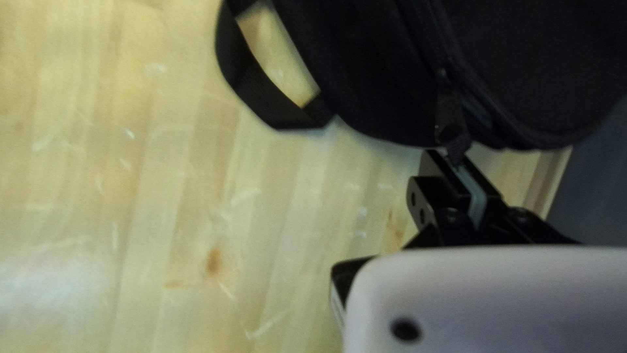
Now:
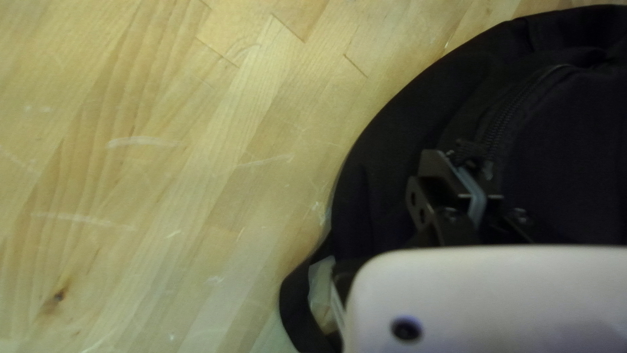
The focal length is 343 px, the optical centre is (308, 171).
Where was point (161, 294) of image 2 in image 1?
[96, 82]
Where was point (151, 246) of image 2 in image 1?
[58, 22]
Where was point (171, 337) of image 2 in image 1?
[130, 134]
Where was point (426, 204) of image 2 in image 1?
on the gripper
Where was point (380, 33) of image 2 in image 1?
out of view
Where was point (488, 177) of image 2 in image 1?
on the gripper
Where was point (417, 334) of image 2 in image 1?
on the gripper
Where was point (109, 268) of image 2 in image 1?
[20, 49]
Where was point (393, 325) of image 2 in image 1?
on the gripper
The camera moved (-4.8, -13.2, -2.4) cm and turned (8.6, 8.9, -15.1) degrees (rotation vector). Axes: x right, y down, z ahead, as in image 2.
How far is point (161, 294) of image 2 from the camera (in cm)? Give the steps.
Match in image 1: (96, 82)
Lens distortion: small
Corrected for the turn = (96, 82) rotated by (-8.6, -8.9, 15.1) degrees = (53, 66)
Shift in y = 66 − 294 = -228 px
Pixels from centre = 66 − 171 = -105 px
Depth = (focal length × move down − pixels from centre × move ahead) / shift = (343 × (-13.2) − (-105) × (-2.4)) / (-228) = (-4527.6 − 252) / (-228) = -4779.6 / (-228) = 21.0 cm
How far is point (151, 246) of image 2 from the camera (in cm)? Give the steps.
Match in image 1: (58, 22)
Lens distortion: small
Corrected for the turn = (58, 22) rotated by (-8.6, -8.9, 15.1) degrees = (35, -3)
Shift in y = -3 − 246 = -249 px
Pixels from centre = -3 − 171 = -174 px
Depth = (focal length × move down − pixels from centre × move ahead) / shift = (343 × (-13.2) − (-174) × (-2.4)) / (-249) = (-4527.6 − 417.6) / (-249) = -4945.2 / (-249) = 19.9 cm
